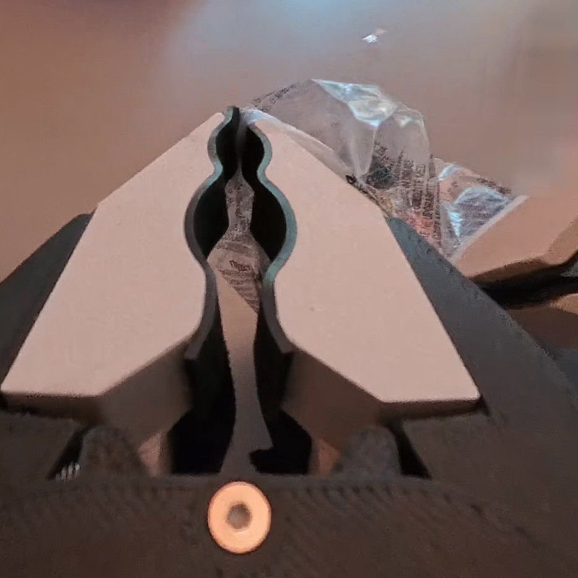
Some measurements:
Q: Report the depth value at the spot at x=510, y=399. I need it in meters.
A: 0.072 meters or so.
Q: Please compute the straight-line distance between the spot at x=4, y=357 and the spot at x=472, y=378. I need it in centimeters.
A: About 6.4 centimeters.
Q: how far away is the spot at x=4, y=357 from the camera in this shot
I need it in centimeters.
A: I'd say 7.0 centimeters.
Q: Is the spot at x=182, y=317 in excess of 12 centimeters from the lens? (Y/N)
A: N
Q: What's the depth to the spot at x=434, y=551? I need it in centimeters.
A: The spot at x=434, y=551 sits about 5.6 centimeters away.
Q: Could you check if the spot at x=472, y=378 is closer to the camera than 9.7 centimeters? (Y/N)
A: Y
